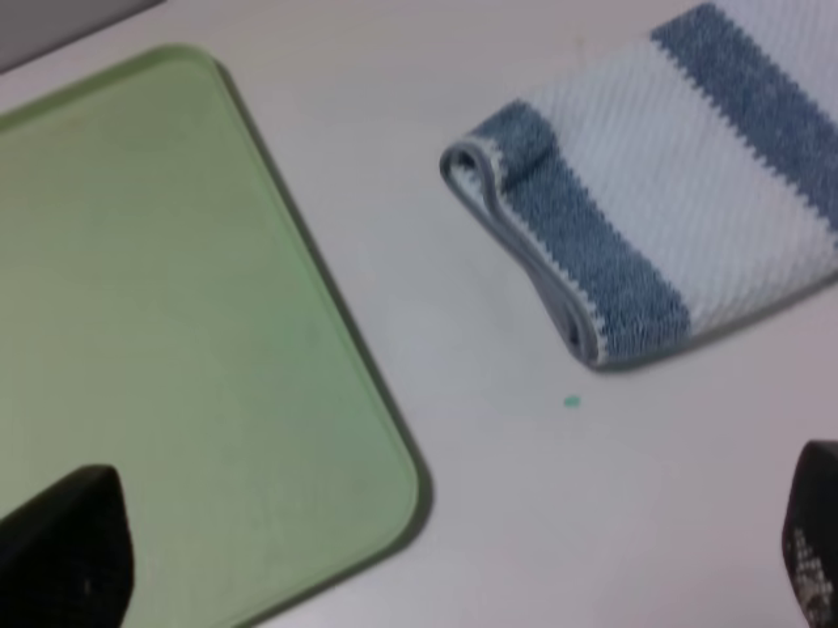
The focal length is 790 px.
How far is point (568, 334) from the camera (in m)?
0.419
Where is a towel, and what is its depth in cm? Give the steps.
Location: (659, 186)
Opposite edges: (621, 52), (756, 315)
Apparent size = √((756 - 621)² + (315 - 52)²) = 296 px
Real size ≈ 17.0 cm
Depth = focal length × real size / apparent size = 790 × 17.0 / 296 = 45.4 cm
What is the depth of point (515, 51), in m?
0.510
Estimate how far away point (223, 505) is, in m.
0.412
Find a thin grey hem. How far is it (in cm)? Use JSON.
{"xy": [571, 319], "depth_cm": 41.5}
